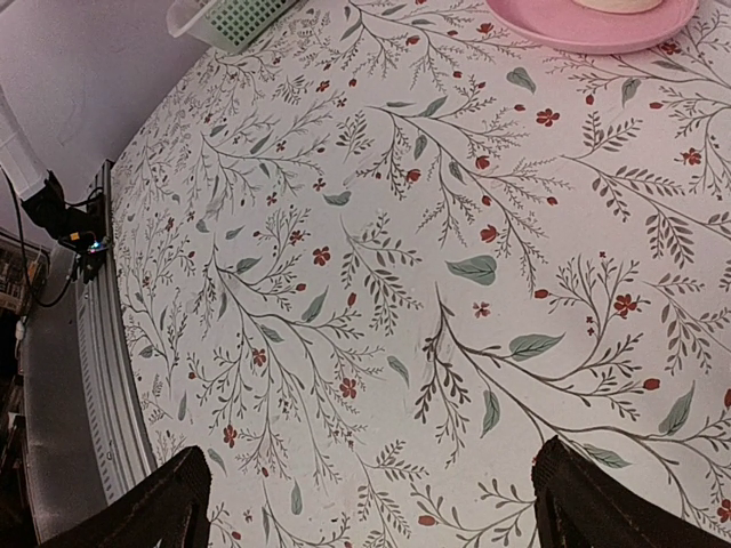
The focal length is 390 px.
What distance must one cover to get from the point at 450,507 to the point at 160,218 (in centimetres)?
46.3

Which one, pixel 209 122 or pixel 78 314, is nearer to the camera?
pixel 209 122

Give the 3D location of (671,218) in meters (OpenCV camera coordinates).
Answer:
(0.183, -0.032, 0.184)

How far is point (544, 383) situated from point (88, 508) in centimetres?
58.0

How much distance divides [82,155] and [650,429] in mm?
967

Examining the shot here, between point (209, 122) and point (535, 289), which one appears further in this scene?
point (209, 122)

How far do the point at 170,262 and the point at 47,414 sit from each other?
46.3 centimetres

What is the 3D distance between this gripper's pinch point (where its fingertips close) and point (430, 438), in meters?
0.138

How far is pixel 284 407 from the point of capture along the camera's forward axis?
27.4cm

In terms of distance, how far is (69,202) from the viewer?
27.67 inches

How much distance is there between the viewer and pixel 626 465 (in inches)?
6.23

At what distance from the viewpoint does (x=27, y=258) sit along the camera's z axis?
70.2 cm

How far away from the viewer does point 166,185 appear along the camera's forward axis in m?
0.482

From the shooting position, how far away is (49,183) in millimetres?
461

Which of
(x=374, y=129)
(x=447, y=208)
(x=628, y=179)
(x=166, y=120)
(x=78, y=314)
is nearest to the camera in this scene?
(x=628, y=179)

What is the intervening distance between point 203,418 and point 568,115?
384 mm

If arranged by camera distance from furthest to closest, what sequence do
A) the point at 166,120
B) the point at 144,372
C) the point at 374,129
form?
the point at 166,120 > the point at 144,372 > the point at 374,129

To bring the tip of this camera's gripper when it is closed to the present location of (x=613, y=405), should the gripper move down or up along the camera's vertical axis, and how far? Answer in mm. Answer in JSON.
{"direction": "down", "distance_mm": 20}

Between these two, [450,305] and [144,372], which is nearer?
[450,305]

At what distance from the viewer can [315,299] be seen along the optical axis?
291 mm

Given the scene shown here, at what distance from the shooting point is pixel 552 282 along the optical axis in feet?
0.695

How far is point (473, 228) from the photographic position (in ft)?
0.812

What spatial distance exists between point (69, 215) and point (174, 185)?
240 mm

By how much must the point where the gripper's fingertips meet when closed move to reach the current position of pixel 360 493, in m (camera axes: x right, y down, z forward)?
(-0.006, 0.092, 0.132)

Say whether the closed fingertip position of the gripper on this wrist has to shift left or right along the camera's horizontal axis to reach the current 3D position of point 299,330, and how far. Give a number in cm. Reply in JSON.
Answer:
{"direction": "left", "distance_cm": 5.2}

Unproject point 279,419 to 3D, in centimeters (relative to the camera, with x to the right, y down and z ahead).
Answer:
(-6.6, 11.1, 27.3)

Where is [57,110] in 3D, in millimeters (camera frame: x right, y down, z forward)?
(-615, -320, 557)
